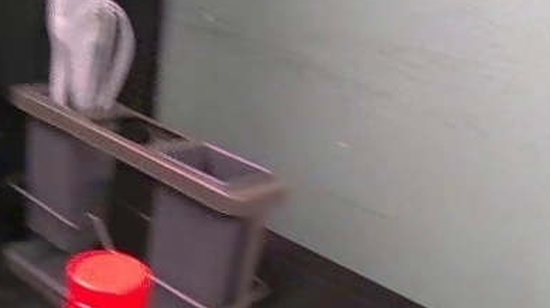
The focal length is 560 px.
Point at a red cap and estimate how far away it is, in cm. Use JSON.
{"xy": [108, 284], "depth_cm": 19.8}
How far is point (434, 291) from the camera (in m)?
0.869
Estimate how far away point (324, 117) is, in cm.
91.4
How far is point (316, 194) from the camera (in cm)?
95.5
